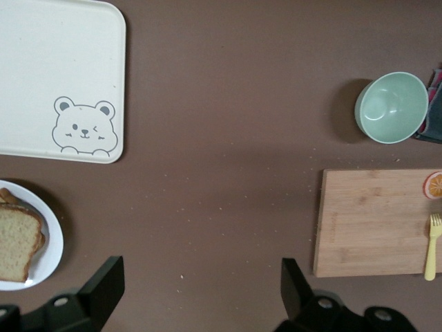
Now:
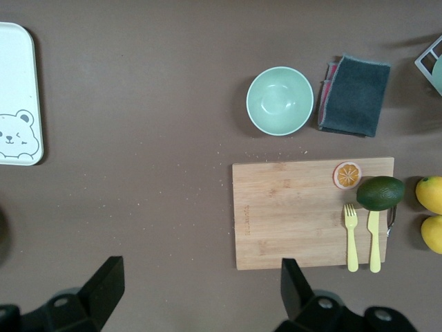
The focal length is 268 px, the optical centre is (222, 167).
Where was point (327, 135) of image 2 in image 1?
[422, 144]
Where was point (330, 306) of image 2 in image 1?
on the gripper
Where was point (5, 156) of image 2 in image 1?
[78, 152]
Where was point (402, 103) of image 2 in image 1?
out of view
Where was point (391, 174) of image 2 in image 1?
out of view
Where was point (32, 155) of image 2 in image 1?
[108, 152]
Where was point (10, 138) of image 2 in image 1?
[85, 132]
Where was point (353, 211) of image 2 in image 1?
[439, 221]
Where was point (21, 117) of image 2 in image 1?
[101, 109]
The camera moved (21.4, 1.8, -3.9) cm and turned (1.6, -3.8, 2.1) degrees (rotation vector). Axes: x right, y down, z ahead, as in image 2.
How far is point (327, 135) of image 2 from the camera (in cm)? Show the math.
In image 1: (422, 144)
Lens distortion: small
Without the rotation = (422, 144) rotated by (-1.6, 3.8, -2.1) degrees = (450, 142)
Shift in x = 450 − 327 = 123 px
Pixels from centre = 450 − 222 = 228 px
Depth = (focal length × move right − pixels from centre × move ahead) / shift = (268 × 21.4 − 228 × (-3.9)) / 123 = (5735.2 − (-889.2)) / 123 = 6624.4 / 123 = 53.9 cm
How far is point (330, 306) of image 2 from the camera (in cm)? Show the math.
In image 1: it moves with the camera, so can't triangulate
Depth ≈ 10.1 cm
